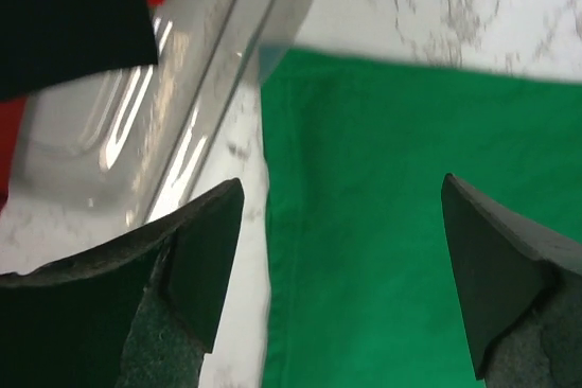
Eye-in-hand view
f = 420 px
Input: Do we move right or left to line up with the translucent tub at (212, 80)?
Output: Left
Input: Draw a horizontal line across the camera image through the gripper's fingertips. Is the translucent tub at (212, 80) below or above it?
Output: Above
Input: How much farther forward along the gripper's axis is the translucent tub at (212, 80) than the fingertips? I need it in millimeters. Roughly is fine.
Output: Approx. 113 millimetres
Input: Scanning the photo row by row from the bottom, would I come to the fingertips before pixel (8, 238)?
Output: No
